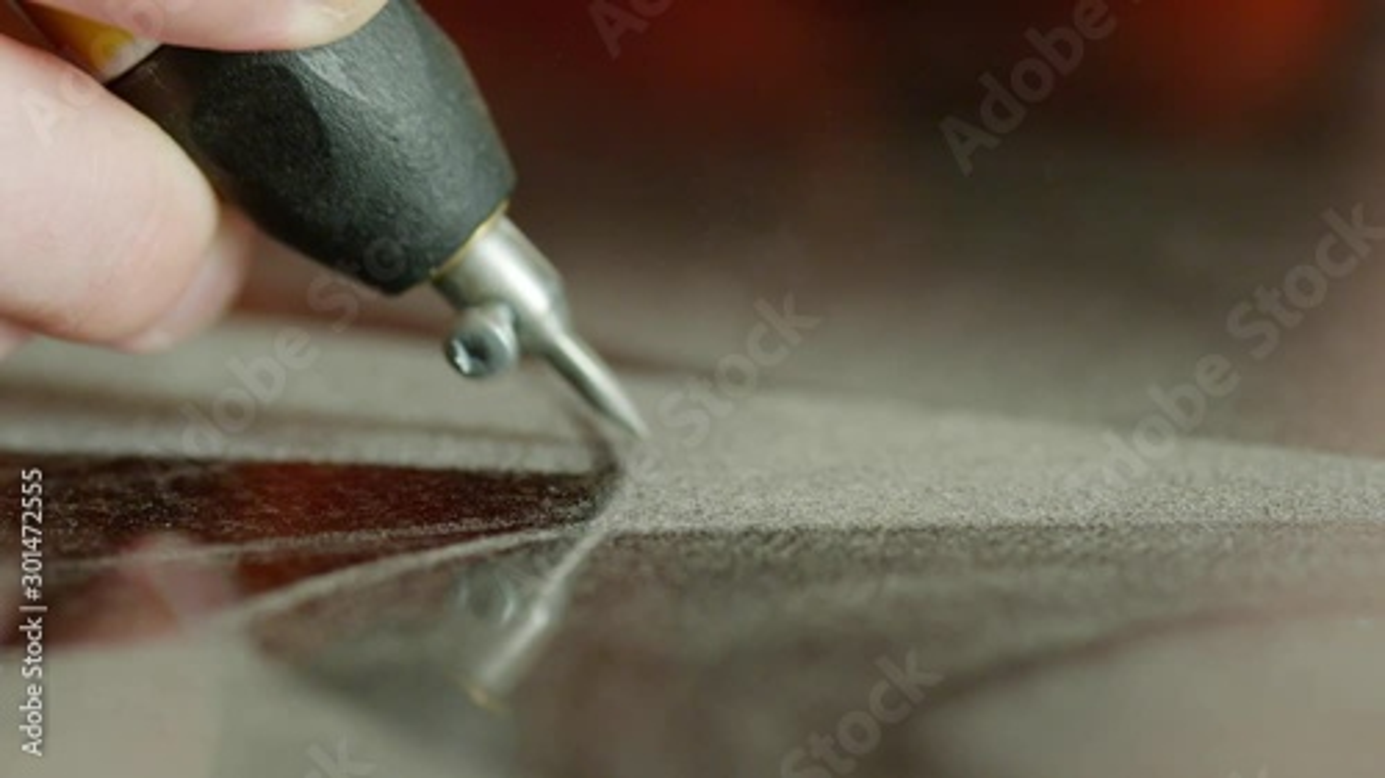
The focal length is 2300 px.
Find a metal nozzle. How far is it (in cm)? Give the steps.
Pixel: (522, 319)
Endpoints: (458, 256), (641, 436)
Apparent size = √((641 − 458)² + (436 − 256)²) = 257 px
Real size ≈ 2.0 cm
Distance from the camera = focal length × real size ÷ apparent size = 2300 × 2.0 ÷ 257 = 17.9 cm
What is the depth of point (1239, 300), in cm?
19.1
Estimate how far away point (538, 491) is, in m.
0.176
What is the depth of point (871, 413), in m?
0.188
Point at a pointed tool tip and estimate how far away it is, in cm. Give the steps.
Pixel: (596, 383)
Endpoints: (555, 339), (646, 436)
Apparent size = √((646 − 555)² + (436 − 339)²) = 133 px
Real size ≈ 1.1 cm
Distance from the camera = focal length × real size ÷ apparent size = 2300 × 1.1 ÷ 133 = 19.0 cm
